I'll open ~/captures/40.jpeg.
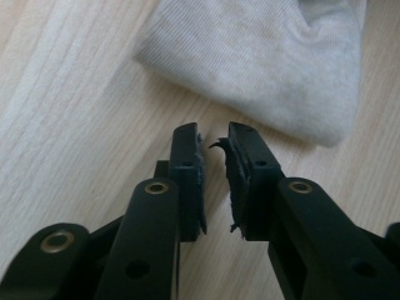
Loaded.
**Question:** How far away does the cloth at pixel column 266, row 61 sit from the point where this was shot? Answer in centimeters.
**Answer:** The depth is 10.4cm.

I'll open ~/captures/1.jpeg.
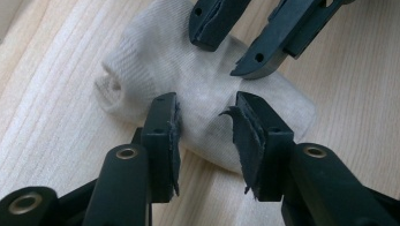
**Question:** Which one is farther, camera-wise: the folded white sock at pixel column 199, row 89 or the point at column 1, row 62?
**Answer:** The more distant is the point at column 1, row 62.

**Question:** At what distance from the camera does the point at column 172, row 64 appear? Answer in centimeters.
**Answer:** It's about 9.1cm away.

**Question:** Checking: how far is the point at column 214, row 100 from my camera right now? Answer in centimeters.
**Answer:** I'd estimate 9.3cm.

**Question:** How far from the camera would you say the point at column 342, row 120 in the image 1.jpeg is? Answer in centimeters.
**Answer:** Around 14.3cm.

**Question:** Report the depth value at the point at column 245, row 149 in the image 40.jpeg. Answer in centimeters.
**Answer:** Somewhere near 8.3cm.

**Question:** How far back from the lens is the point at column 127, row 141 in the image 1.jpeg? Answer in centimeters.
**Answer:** Depth: 12.4cm.

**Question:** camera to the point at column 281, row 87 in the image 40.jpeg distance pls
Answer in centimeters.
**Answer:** 10.6cm or so.

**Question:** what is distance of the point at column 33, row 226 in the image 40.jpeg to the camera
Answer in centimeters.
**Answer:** Its depth is about 9.9cm.

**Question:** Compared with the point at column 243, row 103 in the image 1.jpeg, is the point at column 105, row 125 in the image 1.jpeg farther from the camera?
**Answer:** yes

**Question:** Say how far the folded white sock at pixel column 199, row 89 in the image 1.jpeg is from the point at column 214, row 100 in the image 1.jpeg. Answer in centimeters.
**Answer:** I'd say 0.7cm.

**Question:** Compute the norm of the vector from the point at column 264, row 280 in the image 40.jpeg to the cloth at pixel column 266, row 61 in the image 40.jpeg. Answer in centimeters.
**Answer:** It's about 8.7cm.

